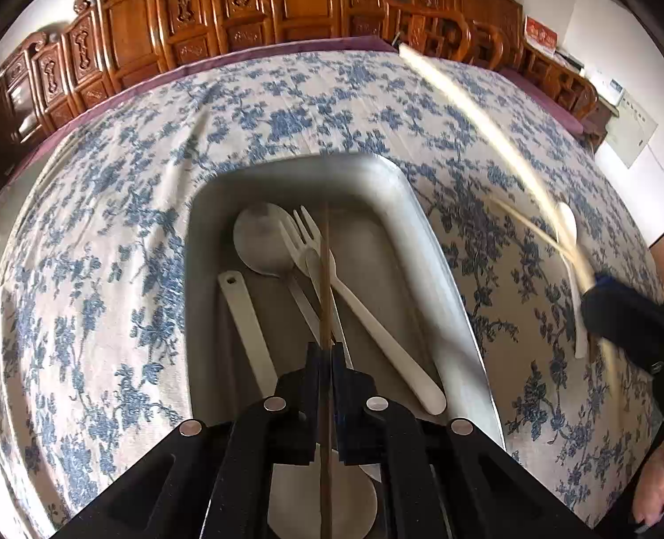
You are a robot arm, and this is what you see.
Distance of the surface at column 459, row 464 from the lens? About 1.9 in from the camera.
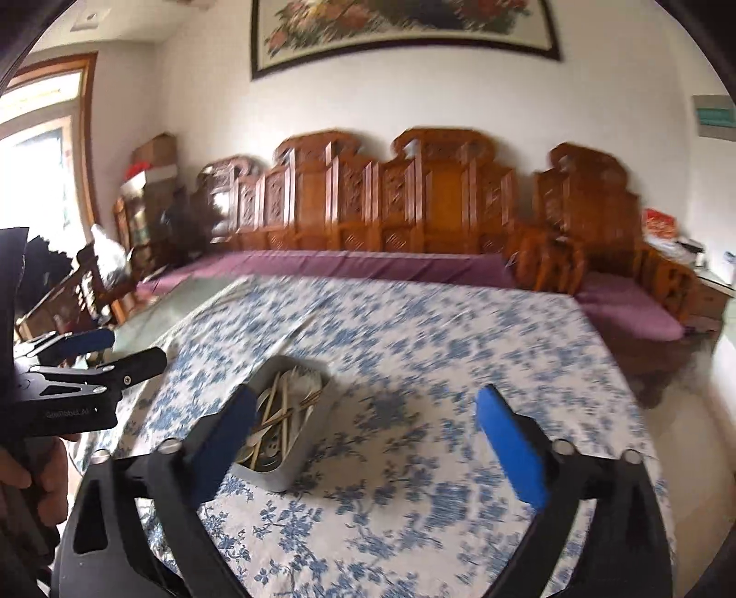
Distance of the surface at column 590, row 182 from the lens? About 39.2 in from the camera.
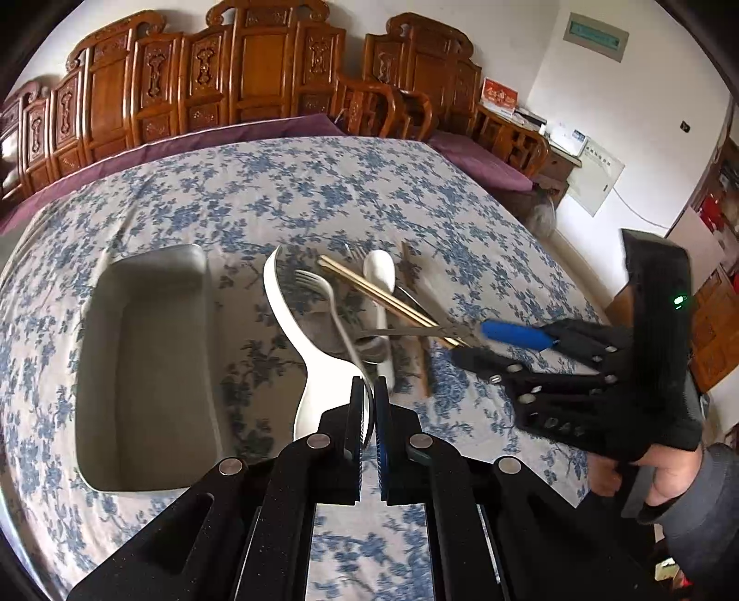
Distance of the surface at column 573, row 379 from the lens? About 4.7 in from the camera.
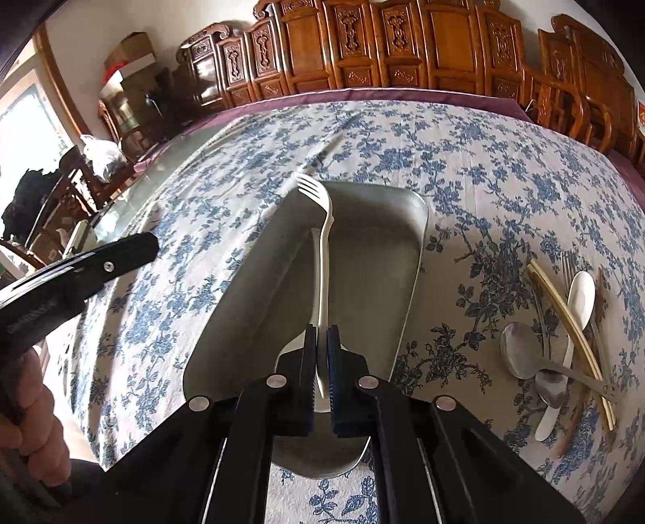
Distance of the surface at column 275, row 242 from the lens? About 8.3 in from the camera.
